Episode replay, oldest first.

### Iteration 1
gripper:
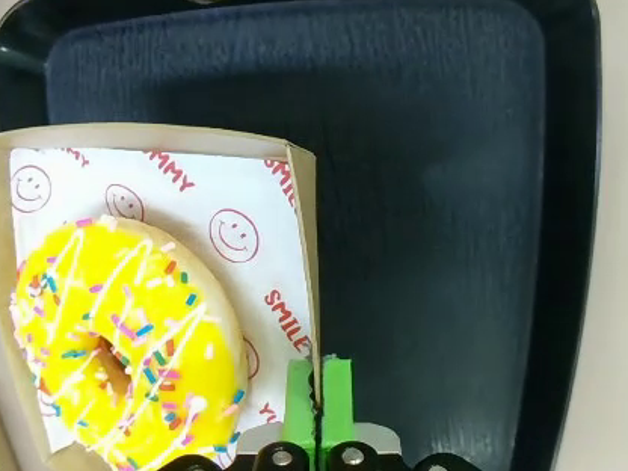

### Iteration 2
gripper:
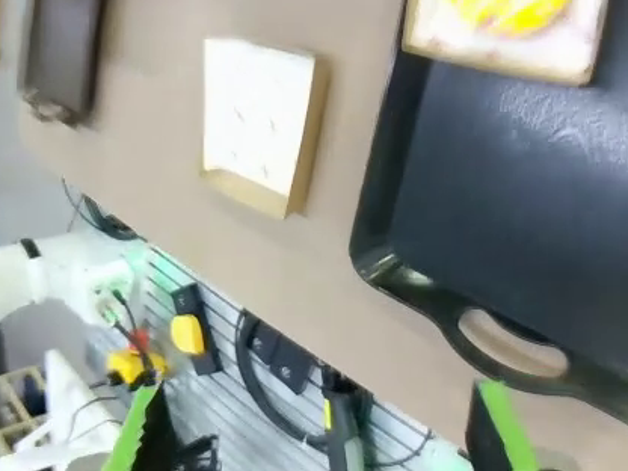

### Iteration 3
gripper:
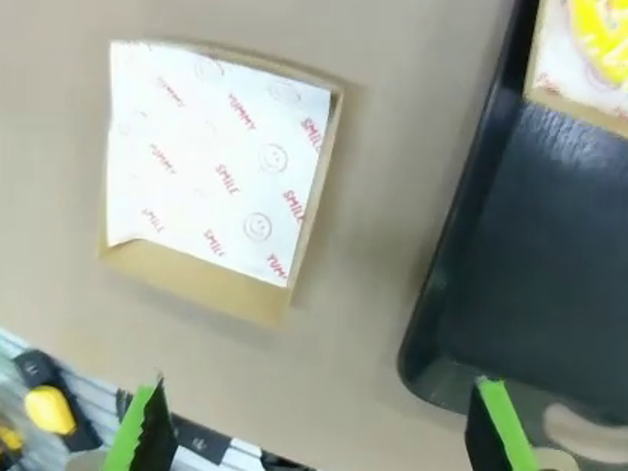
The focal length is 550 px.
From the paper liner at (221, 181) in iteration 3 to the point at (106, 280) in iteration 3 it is 12.2 centimeters.
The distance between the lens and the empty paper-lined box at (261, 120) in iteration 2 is 49.6 centimeters.
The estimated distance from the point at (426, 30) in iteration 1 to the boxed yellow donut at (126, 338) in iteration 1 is 18.1 centimeters.
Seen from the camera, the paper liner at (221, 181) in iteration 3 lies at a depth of 33.0 centimeters.
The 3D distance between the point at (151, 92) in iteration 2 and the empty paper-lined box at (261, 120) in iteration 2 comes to 20.6 centimeters.
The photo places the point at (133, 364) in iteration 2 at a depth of 92.9 centimeters.
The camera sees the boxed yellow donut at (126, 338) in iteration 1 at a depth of 15.7 centimeters.
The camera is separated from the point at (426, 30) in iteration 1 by 23.3 centimeters.
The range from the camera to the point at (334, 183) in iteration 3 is 31.3 centimeters.
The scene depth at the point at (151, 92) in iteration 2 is 62.5 centimeters.
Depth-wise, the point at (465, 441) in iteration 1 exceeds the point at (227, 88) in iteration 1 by 4.0 centimeters.
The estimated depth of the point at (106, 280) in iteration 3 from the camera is 37.5 centimeters.
